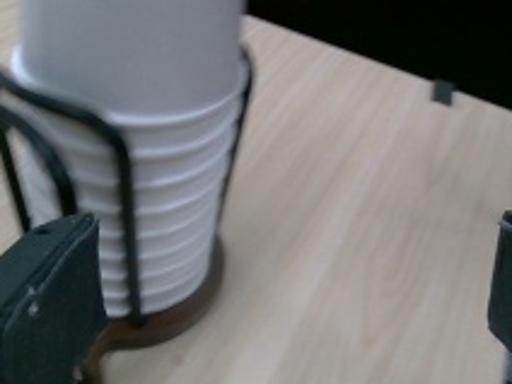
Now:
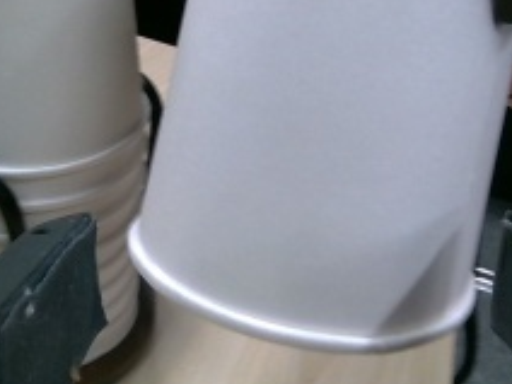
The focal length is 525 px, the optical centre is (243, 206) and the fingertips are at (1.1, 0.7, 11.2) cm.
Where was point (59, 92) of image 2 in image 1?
[177, 49]
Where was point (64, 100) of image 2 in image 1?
[180, 56]
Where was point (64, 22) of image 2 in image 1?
out of view
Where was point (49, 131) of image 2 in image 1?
[163, 84]
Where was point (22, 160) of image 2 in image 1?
[138, 110]
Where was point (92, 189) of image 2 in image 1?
[194, 143]
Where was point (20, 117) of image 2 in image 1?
[140, 69]
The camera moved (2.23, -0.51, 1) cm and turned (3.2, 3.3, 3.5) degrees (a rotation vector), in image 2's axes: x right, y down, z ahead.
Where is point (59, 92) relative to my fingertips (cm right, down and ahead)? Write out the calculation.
Same point in image 1: (177, 49)
Lens distortion: small
Without the rotation = (177, 49) rotated by (-3.2, -3.3, -3.5) degrees = (139, 84)
Parallax in x = 139 − 59 = 80 px
Pixels from centre = 139 − 243 = -104 px
Depth = (focal length × move right − pixels from centre × move ahead) / parallax = (525 × 2.23 − (-104) × 1) / 80 = (1170.75 − (-104)) / 80 = 1274.75 / 80 = 15.9 cm
Right of the camera = (x − centre x) × depth / focal length = (59 − 243) × 15.9 / 525 = -5.6 cm
Down from the camera = (y − centre y) × depth / focal length = (92 − 206) × 15.9 / 525 = -3.5 cm
From the fingertips = (right, down, depth) − fingertips = (-5.6, -3.5, 15.9) − (1.1, 0.7, 11.2) = (-6.7, -4.2, 4.7) cm
Is that point where the fingertips would close? no
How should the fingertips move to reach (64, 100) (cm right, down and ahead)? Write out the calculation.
Same point in image 1: (180, 56)
Lens distortion: small
Without the rotation = (180, 56) rotated by (-3.2, -3.3, -3.5) degrees = (142, 91)
Parallax in x = 142 − 64 = 78 px
Pixels from centre = 142 − 243 = -101 px
Depth = (focal length × move right − pixels from centre × move ahead) / parallax = (525 × 2.23 − (-101) × 1) / 78 = (1170.75 − (-101)) / 78 = 1271.75 / 78 = 16.3 cm
Right of the camera = (x − centre x) × depth / focal length = (64 − 243) × 16.3 / 525 = -5.6 cm
Down from the camera = (y − centre y) × depth / focal length = (100 − 206) × 16.3 / 525 = -3.3 cm
From the fingertips = (right, down, depth) − fingertips = (-5.6, -3.3, 16.3) − (1.1, 0.7, 11.2) = (-6.7, -4.0, 5.1) cm
Is that point where the fingertips would close? no
